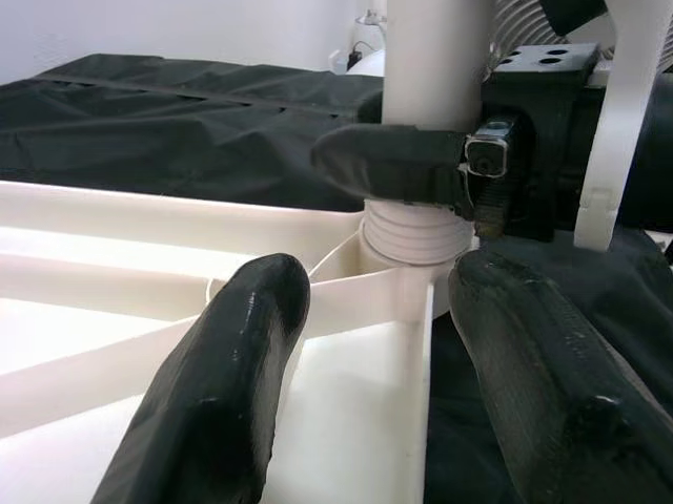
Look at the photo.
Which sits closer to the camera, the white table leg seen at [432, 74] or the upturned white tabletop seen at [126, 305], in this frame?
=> the white table leg
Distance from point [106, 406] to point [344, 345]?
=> approximately 9.2 cm
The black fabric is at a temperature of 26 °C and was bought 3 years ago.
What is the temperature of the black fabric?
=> The black fabric is at 26 °C.
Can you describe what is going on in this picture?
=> Two dark gripper fingers reach in from the bottom of the view over a white piece with raised ridges. A white cylinder with a threaded end stands at a corner of that piece, with another black gripper beside it. Black fabric covers the surface behind.
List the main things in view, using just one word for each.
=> Grippers, cylinder, tabletop, fabric
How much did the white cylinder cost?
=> I can't tell its price from the photo.
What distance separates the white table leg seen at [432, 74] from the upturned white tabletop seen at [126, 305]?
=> approximately 16.2 cm
